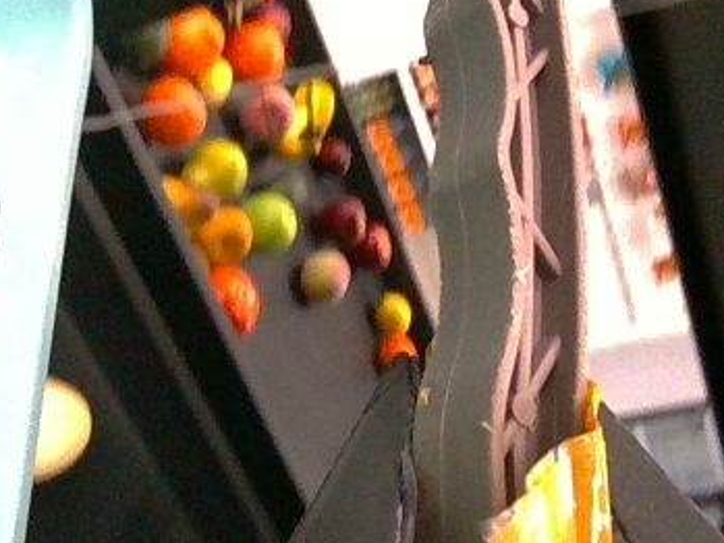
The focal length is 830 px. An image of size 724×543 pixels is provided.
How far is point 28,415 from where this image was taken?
9.69 inches

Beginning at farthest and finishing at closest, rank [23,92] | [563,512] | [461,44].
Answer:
[23,92], [461,44], [563,512]

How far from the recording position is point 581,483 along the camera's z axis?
7.6 cm

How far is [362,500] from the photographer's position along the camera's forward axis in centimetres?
7.6

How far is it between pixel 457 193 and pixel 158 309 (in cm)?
82.5

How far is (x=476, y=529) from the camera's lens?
2.88 inches

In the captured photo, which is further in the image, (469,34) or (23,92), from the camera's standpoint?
(23,92)

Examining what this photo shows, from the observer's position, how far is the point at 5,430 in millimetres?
241

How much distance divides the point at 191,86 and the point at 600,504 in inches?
38.26

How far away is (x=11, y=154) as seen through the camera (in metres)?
0.26

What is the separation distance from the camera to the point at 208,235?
97.3cm

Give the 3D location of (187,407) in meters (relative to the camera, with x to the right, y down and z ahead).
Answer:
(-0.167, 0.130, 0.822)

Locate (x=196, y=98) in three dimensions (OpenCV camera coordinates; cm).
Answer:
(-19.5, -20.6, 97.9)

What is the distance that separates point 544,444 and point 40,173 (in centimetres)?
21.3

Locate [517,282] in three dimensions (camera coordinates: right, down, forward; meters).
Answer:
(0.015, 0.001, 0.080)

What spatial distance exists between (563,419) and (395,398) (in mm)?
18

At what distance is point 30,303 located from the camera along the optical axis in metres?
0.24

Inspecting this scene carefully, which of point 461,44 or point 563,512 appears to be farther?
point 461,44

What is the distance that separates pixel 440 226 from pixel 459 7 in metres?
0.03

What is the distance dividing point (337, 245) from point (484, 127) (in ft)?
4.38

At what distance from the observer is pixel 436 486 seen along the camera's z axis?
0.08 metres

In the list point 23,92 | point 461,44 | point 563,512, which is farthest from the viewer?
point 23,92
